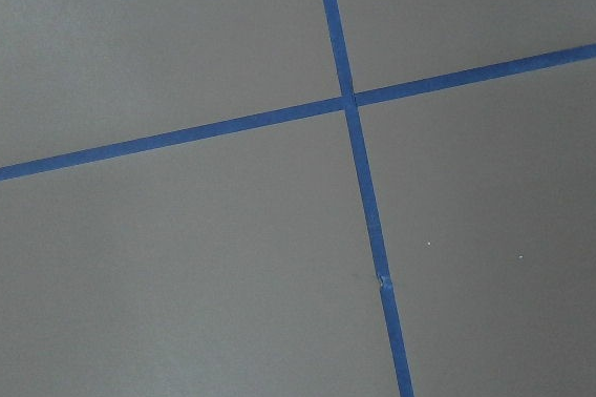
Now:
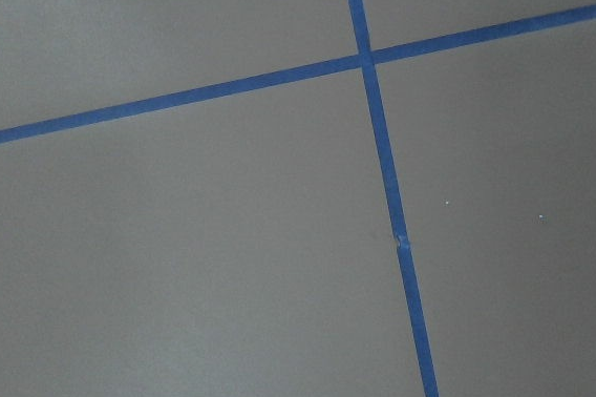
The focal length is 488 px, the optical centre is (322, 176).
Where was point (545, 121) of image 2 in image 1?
[525, 163]
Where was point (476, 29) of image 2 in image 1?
[457, 73]
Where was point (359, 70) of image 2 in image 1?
[342, 112]
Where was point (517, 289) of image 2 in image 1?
[500, 330]
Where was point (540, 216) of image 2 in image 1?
[522, 257]
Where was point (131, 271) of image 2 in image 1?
[116, 310]
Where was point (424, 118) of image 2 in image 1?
[406, 159]
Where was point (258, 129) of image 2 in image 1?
[243, 170]
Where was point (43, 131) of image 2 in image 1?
[31, 171]
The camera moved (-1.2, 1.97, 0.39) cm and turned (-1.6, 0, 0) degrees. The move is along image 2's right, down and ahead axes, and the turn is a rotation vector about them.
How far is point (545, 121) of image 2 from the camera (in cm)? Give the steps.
In image 1: (525, 163)
Lens distortion: small
With the camera's turn undone = (525, 163) rotated by (1.6, 0, 0) degrees = (525, 149)
Shift in y = 149 − 121 = 28 px
Pixels from centre = 149 − 176 = -27 px
Depth = (focal length × move down − pixels from centre × move ahead) / shift = (488 × 1.97 − (-27) × 0.39) / 28 = (961.36 − (-10.53)) / 28 = 971.89 / 28 = 34.7 cm
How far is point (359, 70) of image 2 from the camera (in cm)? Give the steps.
In image 1: (342, 112)
Lens distortion: small
With the camera's turn undone = (342, 112) rotated by (1.6, 0, 0) degrees = (342, 98)
Shift in y = 98 − 70 = 28 px
Pixels from centre = 98 − 176 = -78 px
Depth = (focal length × move down − pixels from centre × move ahead) / shift = (488 × 1.97 − (-78) × 0.39) / 28 = (961.36 − (-30.42)) / 28 = 991.78 / 28 = 35.4 cm
